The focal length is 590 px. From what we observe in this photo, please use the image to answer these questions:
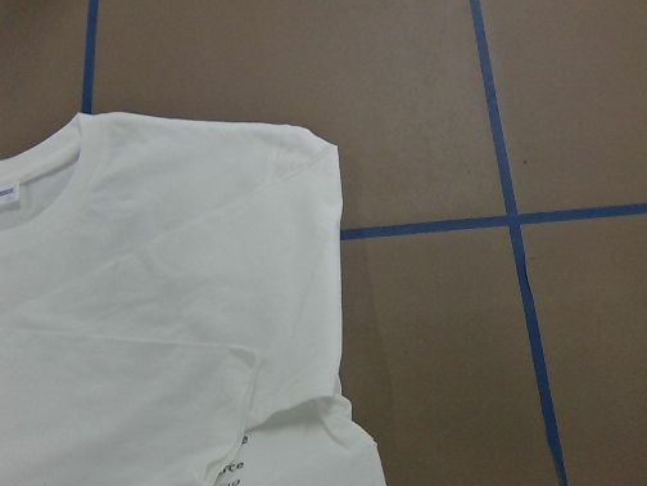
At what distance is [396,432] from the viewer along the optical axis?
47.3 cm

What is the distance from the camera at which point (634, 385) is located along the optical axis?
0.476 meters

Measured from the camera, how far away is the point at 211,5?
0.638 metres

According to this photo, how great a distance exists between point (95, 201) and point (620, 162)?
49.0cm

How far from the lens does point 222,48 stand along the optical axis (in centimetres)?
61.8

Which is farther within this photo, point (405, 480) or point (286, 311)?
point (286, 311)

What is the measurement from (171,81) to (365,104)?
0.196 m

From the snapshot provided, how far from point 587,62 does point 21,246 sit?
567 millimetres

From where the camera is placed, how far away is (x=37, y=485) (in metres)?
0.474

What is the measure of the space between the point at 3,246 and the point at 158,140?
0.551 ft

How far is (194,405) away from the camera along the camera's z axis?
0.489 m

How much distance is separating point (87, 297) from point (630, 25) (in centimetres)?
59.0

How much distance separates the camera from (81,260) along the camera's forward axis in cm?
53.7

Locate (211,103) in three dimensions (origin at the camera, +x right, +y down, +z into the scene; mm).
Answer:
(-110, -137, 596)

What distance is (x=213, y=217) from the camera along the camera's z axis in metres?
0.547

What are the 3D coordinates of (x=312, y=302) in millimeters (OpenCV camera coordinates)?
(-9, 51, 508)

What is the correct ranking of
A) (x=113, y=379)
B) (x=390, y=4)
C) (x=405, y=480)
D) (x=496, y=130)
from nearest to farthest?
1. (x=405, y=480)
2. (x=113, y=379)
3. (x=496, y=130)
4. (x=390, y=4)

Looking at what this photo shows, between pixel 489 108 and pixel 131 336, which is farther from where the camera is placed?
pixel 489 108

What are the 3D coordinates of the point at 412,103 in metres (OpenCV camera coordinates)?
(0.088, -0.136, 0.583)

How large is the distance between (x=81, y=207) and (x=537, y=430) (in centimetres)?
44.4

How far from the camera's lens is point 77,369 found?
19.79 inches

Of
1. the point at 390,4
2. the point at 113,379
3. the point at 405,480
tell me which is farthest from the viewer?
the point at 390,4
